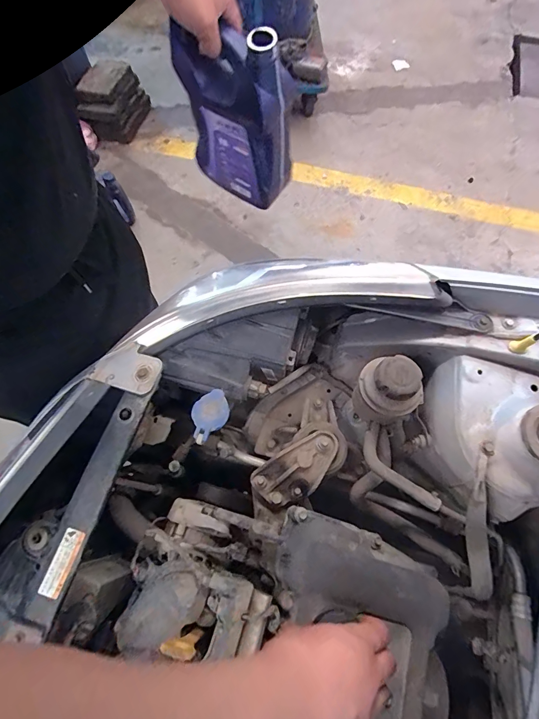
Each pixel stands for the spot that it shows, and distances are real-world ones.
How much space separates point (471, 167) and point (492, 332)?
178.9 centimetres

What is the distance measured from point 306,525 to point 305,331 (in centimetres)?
28.9

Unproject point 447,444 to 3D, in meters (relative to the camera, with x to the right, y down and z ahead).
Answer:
(0.237, 0.113, 0.491)

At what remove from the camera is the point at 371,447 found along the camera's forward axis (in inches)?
21.23

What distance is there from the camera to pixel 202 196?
1.747 metres

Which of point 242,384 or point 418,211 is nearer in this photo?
point 242,384

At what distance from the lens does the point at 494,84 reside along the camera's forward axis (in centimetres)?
206.3

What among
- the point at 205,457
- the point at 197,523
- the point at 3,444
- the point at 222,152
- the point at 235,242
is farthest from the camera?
the point at 235,242

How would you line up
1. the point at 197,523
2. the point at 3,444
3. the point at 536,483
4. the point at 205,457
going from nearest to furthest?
1. the point at 536,483
2. the point at 197,523
3. the point at 205,457
4. the point at 3,444

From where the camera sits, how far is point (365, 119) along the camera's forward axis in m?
1.872

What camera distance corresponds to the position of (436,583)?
48.6 centimetres

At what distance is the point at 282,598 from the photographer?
0.460 meters

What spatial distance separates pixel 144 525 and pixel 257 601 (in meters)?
0.305

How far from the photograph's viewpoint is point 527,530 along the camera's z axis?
25.55 inches

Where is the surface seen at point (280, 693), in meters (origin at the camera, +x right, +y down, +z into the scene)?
(0.008, 0.240, 0.265)

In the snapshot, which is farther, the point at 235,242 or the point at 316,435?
the point at 235,242

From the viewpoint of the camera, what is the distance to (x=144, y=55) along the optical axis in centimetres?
213.6

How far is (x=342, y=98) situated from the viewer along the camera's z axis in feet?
6.423

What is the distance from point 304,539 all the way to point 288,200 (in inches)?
61.85

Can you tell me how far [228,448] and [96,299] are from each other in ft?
1.148

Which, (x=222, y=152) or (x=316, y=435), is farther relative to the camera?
(x=222, y=152)

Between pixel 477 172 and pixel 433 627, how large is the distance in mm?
2084

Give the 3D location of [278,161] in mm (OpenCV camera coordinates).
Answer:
(18, -370, 687)
